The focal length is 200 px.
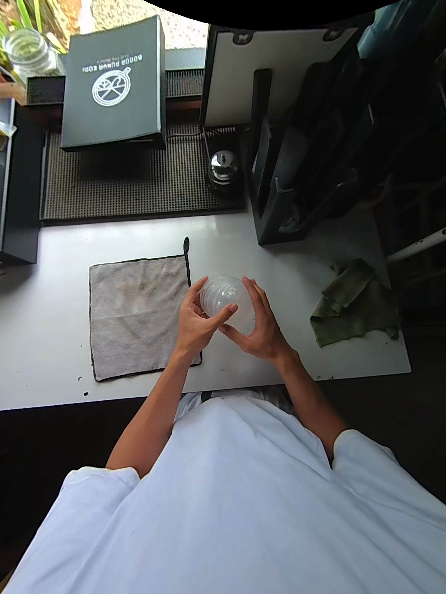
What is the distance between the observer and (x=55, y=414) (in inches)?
56.28

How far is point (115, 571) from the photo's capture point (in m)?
0.16

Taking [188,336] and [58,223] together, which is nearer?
[188,336]

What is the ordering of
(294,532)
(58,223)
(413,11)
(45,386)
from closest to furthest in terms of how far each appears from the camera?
(294,532) < (413,11) < (45,386) < (58,223)

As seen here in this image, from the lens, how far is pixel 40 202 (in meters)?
0.50

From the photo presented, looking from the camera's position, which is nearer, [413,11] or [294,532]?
[294,532]

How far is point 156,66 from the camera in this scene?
46.3cm

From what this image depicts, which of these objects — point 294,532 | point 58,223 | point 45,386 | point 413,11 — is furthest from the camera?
point 58,223

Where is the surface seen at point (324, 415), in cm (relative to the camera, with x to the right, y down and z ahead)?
(17.6, 20.5, 35.0)

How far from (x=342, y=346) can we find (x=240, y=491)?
0.36m

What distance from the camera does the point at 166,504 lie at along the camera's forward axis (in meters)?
0.21

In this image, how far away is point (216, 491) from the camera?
0.21 m

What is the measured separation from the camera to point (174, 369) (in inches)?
13.82

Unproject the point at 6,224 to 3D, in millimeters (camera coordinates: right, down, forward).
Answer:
(-446, -149, 419)

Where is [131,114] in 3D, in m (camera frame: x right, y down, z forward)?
(-0.204, -0.408, 0.453)

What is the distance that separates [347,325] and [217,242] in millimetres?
363

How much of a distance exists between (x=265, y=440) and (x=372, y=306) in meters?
0.37

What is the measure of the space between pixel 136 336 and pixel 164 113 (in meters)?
0.52

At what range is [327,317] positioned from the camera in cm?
46.6

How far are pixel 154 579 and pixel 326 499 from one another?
6.20 inches

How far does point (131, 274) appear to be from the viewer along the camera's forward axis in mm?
476

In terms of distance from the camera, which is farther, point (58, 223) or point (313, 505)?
point (58, 223)

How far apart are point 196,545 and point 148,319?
1.188 ft
